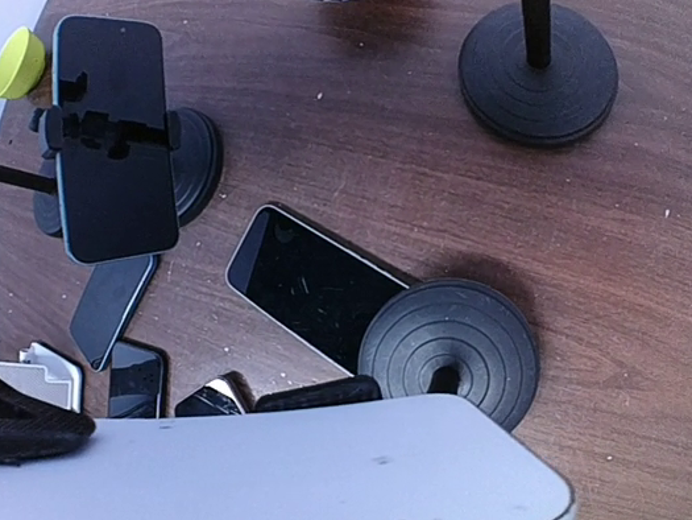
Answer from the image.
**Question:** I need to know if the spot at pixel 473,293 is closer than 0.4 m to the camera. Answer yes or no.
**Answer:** yes

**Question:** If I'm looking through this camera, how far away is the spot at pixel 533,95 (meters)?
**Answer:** 0.259 m

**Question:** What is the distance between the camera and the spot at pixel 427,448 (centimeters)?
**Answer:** 8.2 cm

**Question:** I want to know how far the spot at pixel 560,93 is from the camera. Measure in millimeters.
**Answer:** 252 mm

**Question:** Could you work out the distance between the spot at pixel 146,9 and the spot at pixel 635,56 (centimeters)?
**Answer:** 49.6 cm

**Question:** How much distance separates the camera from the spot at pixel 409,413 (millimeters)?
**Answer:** 100 mm

